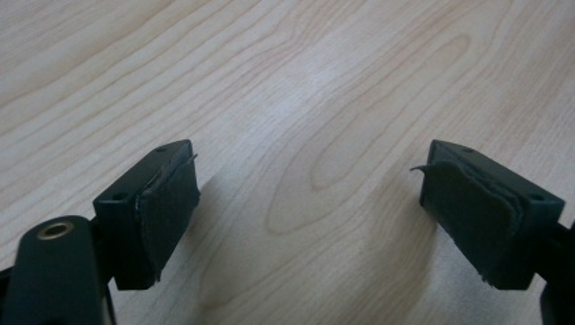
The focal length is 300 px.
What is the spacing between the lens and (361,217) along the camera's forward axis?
103 millimetres

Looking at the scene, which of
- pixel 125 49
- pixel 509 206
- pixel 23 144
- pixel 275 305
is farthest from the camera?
pixel 125 49

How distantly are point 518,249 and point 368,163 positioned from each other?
0.179 feet

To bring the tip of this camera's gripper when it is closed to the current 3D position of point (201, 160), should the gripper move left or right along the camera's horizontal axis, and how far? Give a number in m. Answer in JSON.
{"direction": "left", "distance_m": 0.043}

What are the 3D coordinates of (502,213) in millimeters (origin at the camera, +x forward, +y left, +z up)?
(63, -47, -11)

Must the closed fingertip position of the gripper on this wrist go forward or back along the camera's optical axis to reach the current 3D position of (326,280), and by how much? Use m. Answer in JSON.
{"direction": "back", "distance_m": 0.017}

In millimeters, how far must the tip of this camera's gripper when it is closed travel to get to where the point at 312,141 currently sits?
11

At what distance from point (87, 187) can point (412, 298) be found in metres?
0.12

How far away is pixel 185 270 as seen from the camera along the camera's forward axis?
9.6 centimetres

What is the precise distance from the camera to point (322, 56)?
13.2 cm

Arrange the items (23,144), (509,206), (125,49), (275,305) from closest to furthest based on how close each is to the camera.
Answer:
(509,206), (275,305), (23,144), (125,49)

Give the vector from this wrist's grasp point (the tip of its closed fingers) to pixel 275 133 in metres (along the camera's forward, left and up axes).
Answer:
(0.005, 0.014, 0.014)

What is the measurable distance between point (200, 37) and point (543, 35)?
16.1cm

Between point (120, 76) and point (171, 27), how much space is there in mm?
34

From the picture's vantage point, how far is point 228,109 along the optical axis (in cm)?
12.1

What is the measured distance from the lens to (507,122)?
0.385 feet

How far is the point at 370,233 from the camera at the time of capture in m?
0.10

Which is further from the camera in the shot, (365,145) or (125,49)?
(125,49)

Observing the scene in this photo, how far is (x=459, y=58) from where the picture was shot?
132mm

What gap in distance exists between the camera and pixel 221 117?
0.12m

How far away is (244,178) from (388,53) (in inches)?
3.39

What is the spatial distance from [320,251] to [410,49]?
0.10m

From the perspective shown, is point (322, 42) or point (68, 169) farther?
point (322, 42)

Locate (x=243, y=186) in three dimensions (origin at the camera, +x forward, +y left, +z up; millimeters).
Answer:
(107, 16, -9)

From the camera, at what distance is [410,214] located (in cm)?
10.3

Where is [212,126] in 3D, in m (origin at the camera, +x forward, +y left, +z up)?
(0.118, 0.030, 0.014)

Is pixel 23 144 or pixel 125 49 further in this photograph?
pixel 125 49
